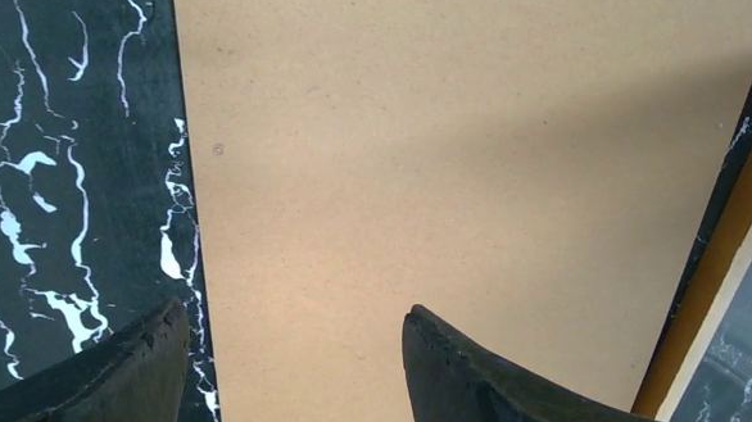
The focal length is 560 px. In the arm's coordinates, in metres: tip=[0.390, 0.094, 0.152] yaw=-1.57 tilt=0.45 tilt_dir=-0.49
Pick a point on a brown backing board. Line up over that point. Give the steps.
Brown backing board: pixel (469, 90)
Where the gripper would land: (236, 156)
Offset right in the image: about 0.114 m
Offset up in the image: about 0.027 m
Image right, in the arm's axes = (cos(yaw), sin(yaw)) = (cos(-1.57), sin(-1.57)) = (0.001, -1.000)
Image up, in the arm's axes = (-sin(yaw), cos(yaw)) = (1.000, 0.001)
Move = offset right * image right + offset up * image up = 0.114 * (0.001, -1.000) + 0.027 * (1.000, 0.001) = (0.027, -0.114) m
Goal = tip + move = (0.390, 0.094) + (0.027, -0.114) = (0.417, -0.020) m
Distance to move = sqrt(0.027^2 + (-0.114)^2) = 0.117 m
Lined up to begin with (within 0.02 m)? 0.117 >= 0.02, so no
